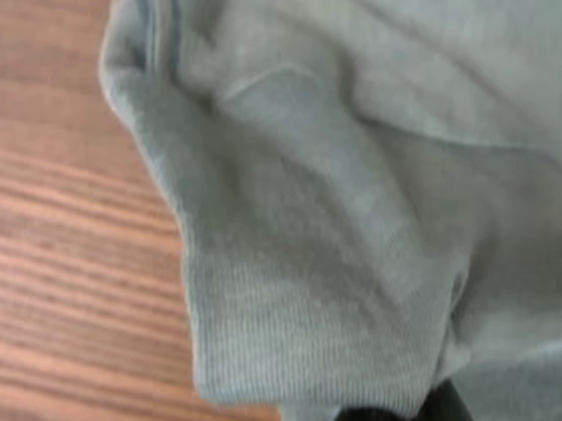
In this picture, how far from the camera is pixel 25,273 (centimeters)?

26.9

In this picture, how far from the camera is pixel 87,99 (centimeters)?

24.2

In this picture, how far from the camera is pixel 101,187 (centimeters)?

25.4

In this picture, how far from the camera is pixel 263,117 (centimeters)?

22.6

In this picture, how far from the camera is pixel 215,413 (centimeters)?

28.9

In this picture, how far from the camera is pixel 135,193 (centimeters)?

25.3

